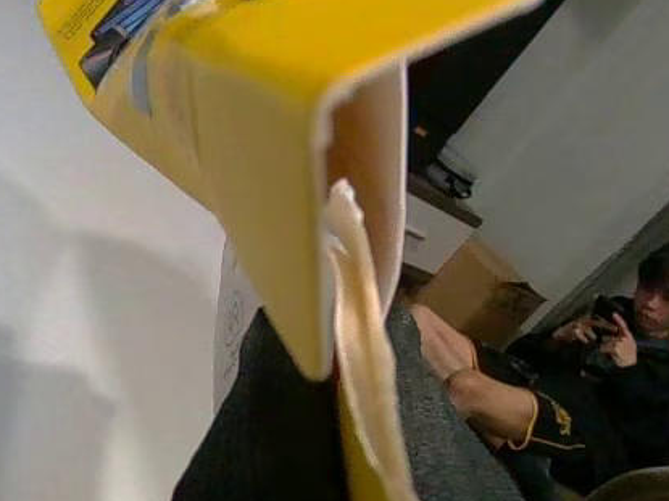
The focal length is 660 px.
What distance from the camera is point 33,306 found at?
0.855 ft

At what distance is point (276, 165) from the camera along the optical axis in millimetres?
74

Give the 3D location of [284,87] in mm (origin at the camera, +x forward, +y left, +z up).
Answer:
(71, 6, 18)

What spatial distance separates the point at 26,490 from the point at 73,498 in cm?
1.5

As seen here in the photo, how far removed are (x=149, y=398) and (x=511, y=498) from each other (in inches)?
8.44

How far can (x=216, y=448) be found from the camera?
68mm

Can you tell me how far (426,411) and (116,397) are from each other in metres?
0.209

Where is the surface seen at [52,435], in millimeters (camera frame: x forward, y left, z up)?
(217, 99, -65)

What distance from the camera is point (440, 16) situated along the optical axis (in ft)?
0.235

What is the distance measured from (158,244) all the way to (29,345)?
5.15 inches

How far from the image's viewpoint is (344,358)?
0.227ft

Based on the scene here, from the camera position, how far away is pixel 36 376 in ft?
0.763

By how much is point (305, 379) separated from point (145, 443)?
19.1 cm

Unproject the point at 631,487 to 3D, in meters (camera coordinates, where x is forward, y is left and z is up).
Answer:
(1.112, -0.492, -0.396)

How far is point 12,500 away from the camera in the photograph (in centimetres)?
18.9

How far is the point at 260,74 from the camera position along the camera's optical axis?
75mm

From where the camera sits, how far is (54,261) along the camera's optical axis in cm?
29.2

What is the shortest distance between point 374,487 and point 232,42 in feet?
0.186
